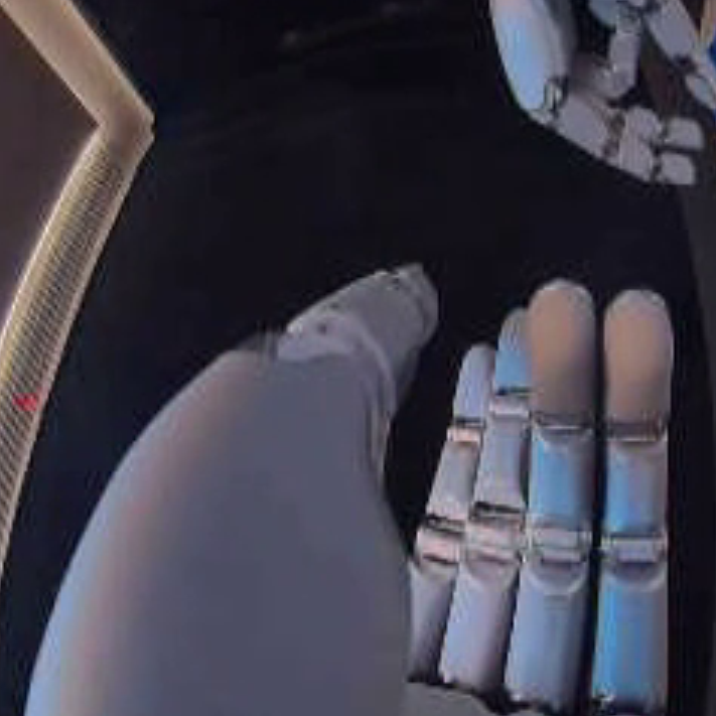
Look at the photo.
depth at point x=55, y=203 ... 43.3 inches.
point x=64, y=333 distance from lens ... 41.9 inches.
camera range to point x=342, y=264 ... 32.3 inches.
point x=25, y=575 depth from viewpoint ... 29.7 inches.
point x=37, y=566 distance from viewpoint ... 29.6 inches.
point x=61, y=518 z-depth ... 30.9 inches.
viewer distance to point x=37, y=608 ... 27.7 inches.
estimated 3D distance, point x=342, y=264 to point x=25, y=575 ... 38.9 inches.
